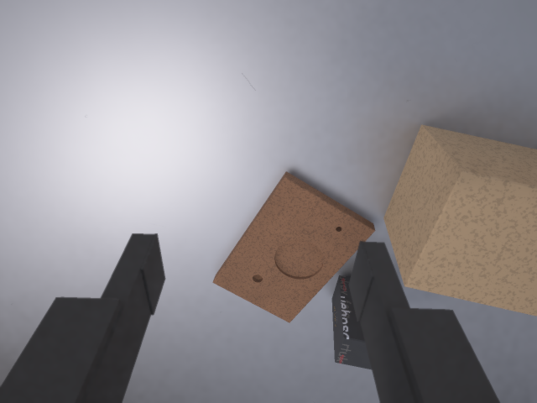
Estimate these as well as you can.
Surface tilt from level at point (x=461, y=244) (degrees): 0 degrees
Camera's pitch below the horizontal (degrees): 61 degrees
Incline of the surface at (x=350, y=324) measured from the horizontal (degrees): 90 degrees
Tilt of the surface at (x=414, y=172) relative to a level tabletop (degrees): 90 degrees
